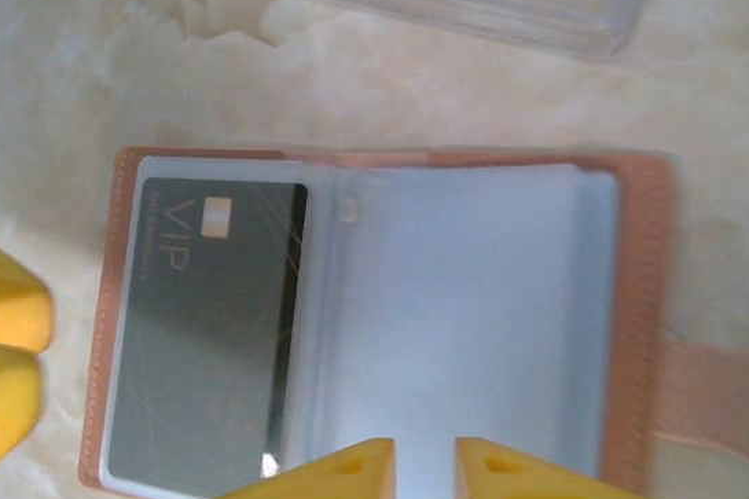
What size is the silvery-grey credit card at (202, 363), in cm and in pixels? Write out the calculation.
Physical size ≈ 8.6 cm
Edges: (186, 494), (226, 182)
Size in the image = sqrt((226 - 186)^2 + (494 - 182)^2) = 315 px
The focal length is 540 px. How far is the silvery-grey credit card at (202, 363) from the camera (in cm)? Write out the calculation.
Depth = focal length * physical size / size in the image = 540 * 8.6 / 315 = 14.7 cm
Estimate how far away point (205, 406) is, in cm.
14.7
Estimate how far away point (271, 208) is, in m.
0.15
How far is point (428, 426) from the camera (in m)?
0.13
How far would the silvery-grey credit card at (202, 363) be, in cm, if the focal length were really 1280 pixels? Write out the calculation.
Depth = focal length * physical size / size in the image = 1280 * 8.6 / 315 = 34.9 cm
